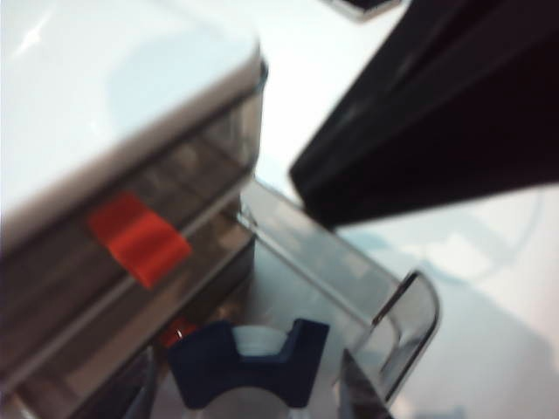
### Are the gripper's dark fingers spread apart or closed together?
The gripper is open, with its fingers apart.

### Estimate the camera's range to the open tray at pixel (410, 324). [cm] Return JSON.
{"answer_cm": 23.3}

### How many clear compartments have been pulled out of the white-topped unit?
One

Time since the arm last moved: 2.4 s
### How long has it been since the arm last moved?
It has been 2.4 s since the arm last moved.

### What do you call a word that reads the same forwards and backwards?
A palindrome

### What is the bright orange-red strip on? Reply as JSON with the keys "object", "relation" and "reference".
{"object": "orange-red strip", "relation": "on", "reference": "front of the white-topped unit"}

